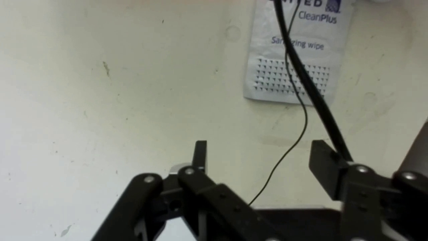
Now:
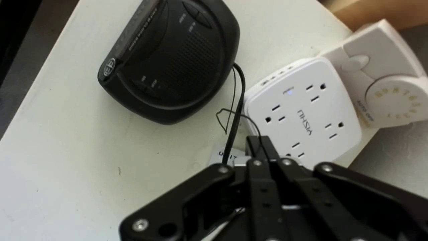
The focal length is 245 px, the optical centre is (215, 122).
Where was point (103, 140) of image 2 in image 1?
[65, 18]
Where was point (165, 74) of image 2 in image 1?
out of view
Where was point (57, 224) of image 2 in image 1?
[32, 185]
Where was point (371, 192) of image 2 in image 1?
on the gripper
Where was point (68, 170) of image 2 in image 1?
[23, 85]
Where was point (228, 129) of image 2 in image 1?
out of view
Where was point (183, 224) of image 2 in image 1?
on the gripper
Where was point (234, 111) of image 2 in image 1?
out of view
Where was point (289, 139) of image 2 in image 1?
out of view
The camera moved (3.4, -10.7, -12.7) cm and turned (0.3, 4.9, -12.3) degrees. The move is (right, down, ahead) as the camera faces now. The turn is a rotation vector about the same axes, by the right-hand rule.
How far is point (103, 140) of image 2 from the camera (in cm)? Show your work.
Same point in image 1: (65, 18)
Lens distortion: small
Corrected for the turn = (65, 18) rotated by (-0.3, -4.9, 12.3) degrees = (63, -19)
Parallax in y = -19 - 140 = -159 px
Pixels from centre = -19 - 122 = -141 px
Depth = (focal length × move down - pixels from centre × move ahead) / parallax = (245 × (-10.7) - (-141) × (-12.7)) / (-159) = (-2621.5 - 1790.7) / (-159) = -4412.2 / (-159) = 27.7 cm
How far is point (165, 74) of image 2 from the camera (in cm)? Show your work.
Same point in image 1: out of view, so can't triangulate
Estimated depth ≈ 21.9 cm
